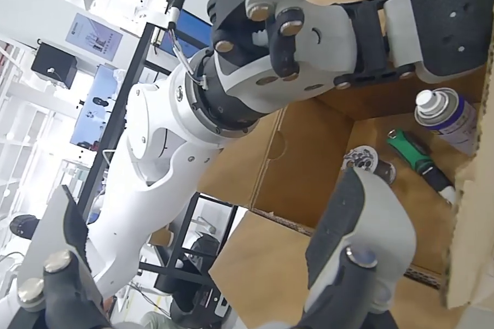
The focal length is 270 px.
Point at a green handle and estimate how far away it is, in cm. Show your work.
Pixel: (404, 142)
Edges: (392, 130), (427, 167)
Span in pixels = sqrt((427 - 392)^2 + (167 - 130)^2) = 51 px
Physical span: about 7.3 cm
Depth = focal length * physical span / span in pixels = 270 * 7.3 / 51 = 38.6 cm
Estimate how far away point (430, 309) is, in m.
0.168
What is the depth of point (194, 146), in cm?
21.8
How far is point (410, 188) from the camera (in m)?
0.361
